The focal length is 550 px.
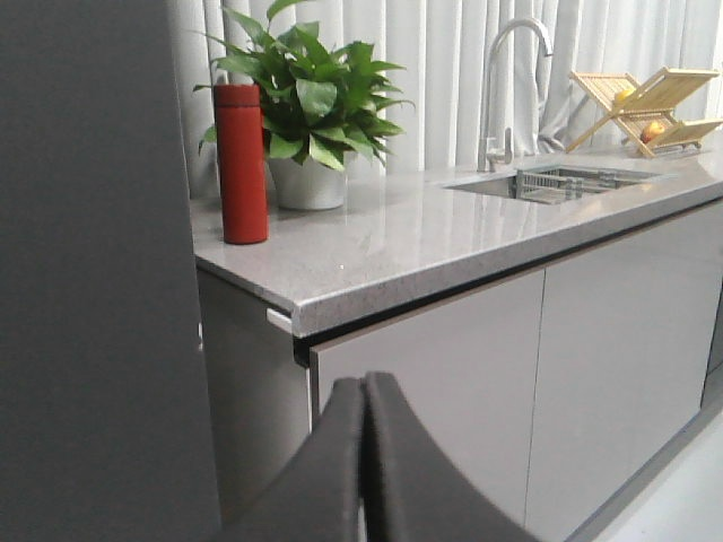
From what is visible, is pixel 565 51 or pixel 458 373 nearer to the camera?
pixel 458 373

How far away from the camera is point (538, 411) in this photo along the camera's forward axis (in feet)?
3.27

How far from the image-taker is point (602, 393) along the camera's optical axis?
114.7cm

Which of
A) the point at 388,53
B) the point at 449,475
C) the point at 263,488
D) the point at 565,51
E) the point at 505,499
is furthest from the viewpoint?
the point at 565,51

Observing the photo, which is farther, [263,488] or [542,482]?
[542,482]

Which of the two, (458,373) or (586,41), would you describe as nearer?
(458,373)

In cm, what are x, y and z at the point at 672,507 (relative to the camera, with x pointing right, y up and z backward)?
(78.2, -63.3, -142.0)

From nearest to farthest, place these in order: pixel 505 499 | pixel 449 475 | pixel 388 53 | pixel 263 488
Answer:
pixel 449 475
pixel 263 488
pixel 505 499
pixel 388 53

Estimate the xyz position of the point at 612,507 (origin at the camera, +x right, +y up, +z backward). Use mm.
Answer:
(586, -589, -1324)

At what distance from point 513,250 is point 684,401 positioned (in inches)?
38.73

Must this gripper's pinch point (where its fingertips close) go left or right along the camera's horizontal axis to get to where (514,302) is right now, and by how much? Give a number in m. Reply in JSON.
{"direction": "right", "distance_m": 0.235}

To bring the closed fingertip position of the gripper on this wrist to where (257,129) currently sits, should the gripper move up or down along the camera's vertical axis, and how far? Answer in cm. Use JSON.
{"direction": "up", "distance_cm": 21.7}

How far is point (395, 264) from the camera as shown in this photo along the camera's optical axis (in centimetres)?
72.7

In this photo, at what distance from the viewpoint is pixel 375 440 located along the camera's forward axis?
0.288ft

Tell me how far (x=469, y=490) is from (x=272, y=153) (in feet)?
2.98

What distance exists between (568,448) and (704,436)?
853 mm

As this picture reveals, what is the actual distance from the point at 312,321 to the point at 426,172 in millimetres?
1034

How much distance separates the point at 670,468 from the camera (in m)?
1.56

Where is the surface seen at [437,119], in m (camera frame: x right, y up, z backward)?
(0.203, 0.396, -1.565)

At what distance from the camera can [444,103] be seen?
5.115 feet

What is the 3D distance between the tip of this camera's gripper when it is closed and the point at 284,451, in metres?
0.64

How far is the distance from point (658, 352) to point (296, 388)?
3.315 feet

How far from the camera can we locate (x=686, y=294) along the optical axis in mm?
1352

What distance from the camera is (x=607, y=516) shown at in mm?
1307

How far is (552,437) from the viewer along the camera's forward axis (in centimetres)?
104.7

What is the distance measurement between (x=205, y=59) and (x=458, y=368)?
2.533ft

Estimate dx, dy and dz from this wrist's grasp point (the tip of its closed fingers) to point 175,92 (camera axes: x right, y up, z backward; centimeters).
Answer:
(-10.8, 12.6, -19.5)
